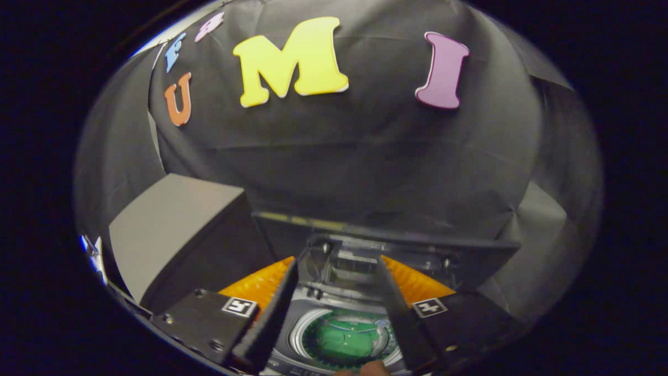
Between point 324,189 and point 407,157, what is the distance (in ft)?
1.101

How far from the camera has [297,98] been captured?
44.7 cm

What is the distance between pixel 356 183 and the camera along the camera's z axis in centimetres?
63.8

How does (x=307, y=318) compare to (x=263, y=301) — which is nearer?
(x=263, y=301)

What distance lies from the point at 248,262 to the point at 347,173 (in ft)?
1.469

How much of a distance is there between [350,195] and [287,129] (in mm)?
361

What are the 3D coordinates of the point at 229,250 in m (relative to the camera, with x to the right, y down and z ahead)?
(-0.181, 0.121, 0.250)

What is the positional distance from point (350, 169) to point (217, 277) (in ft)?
1.720

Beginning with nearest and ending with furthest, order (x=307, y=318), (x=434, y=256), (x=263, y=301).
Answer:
(x=263, y=301)
(x=434, y=256)
(x=307, y=318)

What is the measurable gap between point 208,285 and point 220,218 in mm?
135

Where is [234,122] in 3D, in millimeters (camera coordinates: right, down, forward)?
(-369, -279, 544)

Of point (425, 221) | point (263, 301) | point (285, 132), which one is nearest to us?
point (263, 301)

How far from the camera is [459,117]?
0.381m

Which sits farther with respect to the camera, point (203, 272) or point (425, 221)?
point (425, 221)

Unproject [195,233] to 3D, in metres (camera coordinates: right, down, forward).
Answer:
(-0.195, 0.071, 0.185)

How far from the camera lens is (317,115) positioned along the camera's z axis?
0.480 metres

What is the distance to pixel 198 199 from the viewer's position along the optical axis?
0.844ft

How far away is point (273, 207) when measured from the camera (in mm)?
835

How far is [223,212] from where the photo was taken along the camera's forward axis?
24.1 cm

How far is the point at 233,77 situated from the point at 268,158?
0.393m

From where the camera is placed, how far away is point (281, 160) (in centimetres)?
62.8

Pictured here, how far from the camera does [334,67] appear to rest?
356 mm

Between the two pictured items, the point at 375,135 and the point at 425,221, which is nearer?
the point at 375,135
